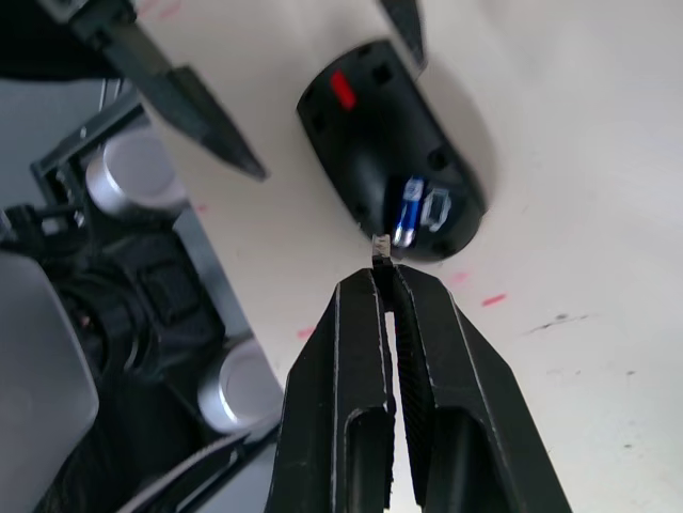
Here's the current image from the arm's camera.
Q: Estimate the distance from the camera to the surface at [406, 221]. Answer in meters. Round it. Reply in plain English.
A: It's about 0.19 m away.
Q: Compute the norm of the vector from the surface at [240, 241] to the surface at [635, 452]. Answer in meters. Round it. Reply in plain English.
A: roughly 0.22 m
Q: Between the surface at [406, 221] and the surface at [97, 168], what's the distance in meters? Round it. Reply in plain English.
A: Straight line: 0.35 m.
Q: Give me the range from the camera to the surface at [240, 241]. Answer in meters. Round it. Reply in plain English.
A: It's roughly 0.24 m from the lens.
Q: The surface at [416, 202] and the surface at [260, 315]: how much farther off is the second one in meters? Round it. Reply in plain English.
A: Roughly 0.06 m.
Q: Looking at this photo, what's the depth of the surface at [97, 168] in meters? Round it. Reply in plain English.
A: Around 0.41 m.
